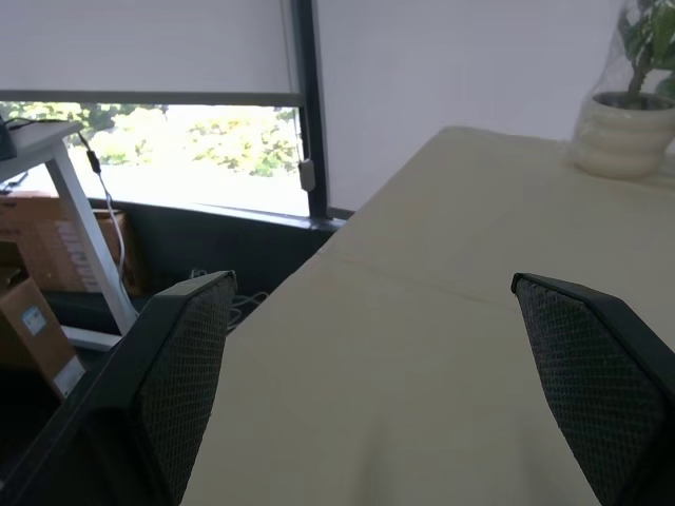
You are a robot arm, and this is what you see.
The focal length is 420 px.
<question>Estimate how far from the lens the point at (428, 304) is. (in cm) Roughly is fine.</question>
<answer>30 centimeters</answer>
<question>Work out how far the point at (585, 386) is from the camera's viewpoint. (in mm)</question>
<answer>75 millimeters</answer>
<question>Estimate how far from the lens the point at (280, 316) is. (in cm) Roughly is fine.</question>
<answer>30 centimeters</answer>
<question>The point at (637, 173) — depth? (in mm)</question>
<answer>467 millimeters</answer>
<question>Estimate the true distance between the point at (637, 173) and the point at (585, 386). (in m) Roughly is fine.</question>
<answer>0.50 meters</answer>
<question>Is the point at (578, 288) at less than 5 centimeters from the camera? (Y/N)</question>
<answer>N</answer>
